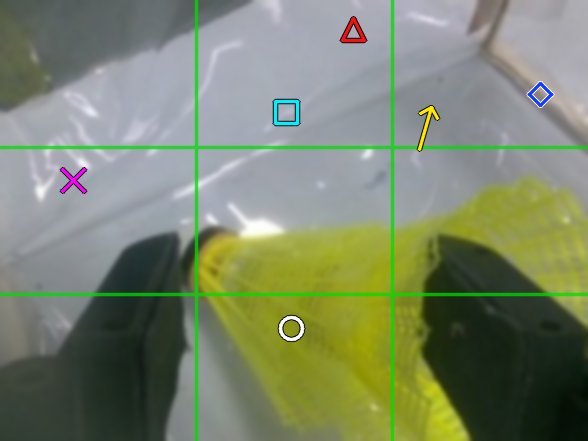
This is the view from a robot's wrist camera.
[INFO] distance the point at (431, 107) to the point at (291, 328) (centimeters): 13.6
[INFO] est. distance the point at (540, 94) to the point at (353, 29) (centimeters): 9.1
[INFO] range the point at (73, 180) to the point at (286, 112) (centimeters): 9.8
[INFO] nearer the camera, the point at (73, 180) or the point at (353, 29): point at (73, 180)
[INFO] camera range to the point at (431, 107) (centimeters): 25.6
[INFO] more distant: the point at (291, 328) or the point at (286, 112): point at (286, 112)
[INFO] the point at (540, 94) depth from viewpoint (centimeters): 25.8
